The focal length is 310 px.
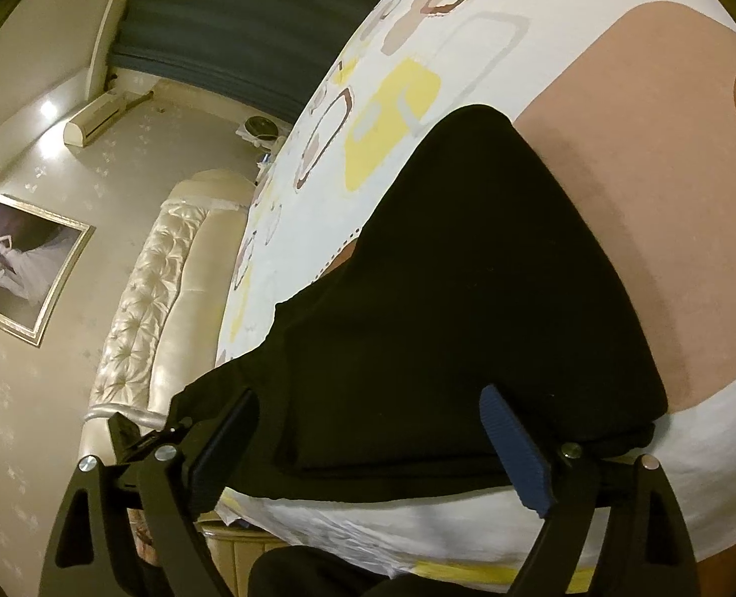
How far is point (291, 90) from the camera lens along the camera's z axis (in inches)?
94.87

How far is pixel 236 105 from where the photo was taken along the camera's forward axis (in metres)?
2.54

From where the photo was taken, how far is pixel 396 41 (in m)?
0.44

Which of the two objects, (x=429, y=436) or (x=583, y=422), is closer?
(x=583, y=422)

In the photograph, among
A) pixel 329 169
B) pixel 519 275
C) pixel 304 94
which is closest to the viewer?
pixel 519 275

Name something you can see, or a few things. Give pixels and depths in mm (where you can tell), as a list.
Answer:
- pants (470, 282): 138 mm
- padded cream headboard (159, 308): 1221 mm
- dark-clothed leg (345, 593)

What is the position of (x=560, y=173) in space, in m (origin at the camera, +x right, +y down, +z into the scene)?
(0.097, -0.064, 0.125)

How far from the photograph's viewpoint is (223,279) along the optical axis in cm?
141.4

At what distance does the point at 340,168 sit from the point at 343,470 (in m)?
0.41

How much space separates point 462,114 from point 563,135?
0.189 ft

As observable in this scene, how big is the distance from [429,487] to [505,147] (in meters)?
0.17

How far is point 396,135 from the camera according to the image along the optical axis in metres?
0.31

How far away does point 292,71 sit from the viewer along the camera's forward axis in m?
2.23

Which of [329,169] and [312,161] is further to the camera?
[312,161]

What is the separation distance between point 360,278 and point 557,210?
135 mm

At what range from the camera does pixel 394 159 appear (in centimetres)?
29.1

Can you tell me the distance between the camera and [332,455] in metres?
0.18

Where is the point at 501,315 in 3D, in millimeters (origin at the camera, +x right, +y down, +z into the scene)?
(57, 7, 124)
